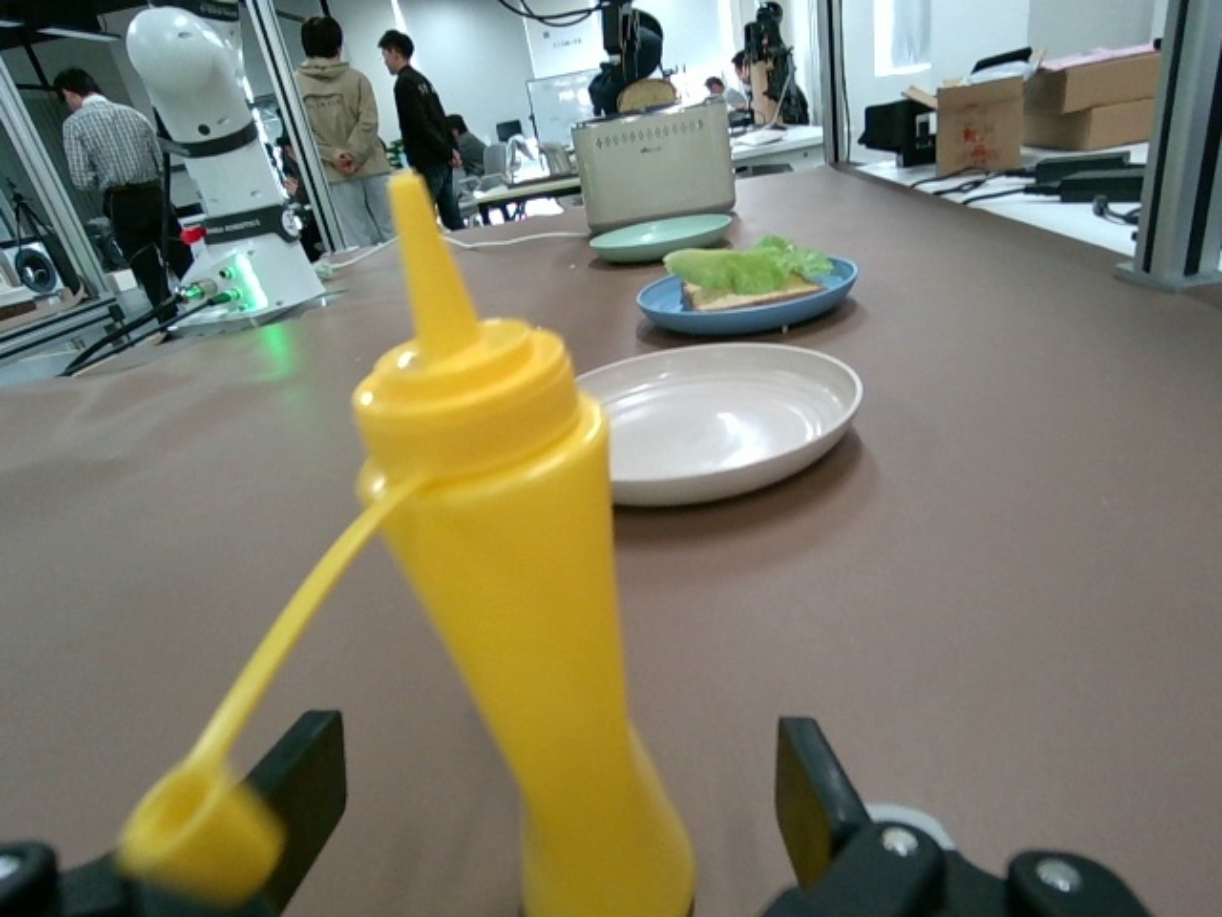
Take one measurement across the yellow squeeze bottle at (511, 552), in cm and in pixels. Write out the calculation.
True size ≈ 3.5 cm
Endpoints: (408, 573), (612, 533)
Apparent size = sqrt((612 - 408)^2 + (573 - 533)^2) = 208 px
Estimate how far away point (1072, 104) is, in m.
1.263
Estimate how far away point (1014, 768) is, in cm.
20.5
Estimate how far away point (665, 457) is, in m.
0.411
